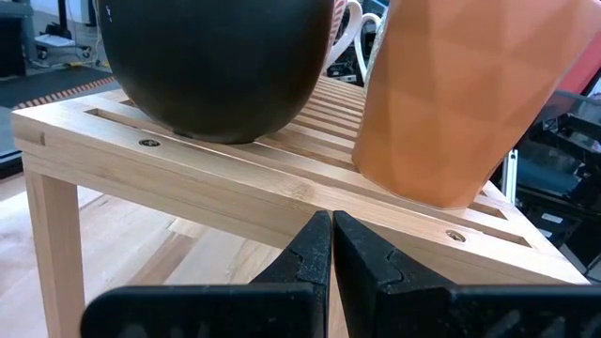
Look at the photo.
Do you think point (395, 268) or point (396, 79) is closer to the camera?
=> point (395, 268)
Who's farther from the camera here, point (344, 131) or point (584, 178)?
=> point (584, 178)
Next, the distance between point (165, 127) and point (584, 178). Give it in cm. Digits only.
=> 93.1
Distance of point (456, 220) from the lens? Give it in cm. Digits only.
=> 15.6
How far into the scene is point (165, 127), counting from the camera? Give it in cm. Digits only.
=> 15.6
Work out how far point (259, 238) is from the camera's viewpoint. Give it in cm. Digits only.
=> 13.7
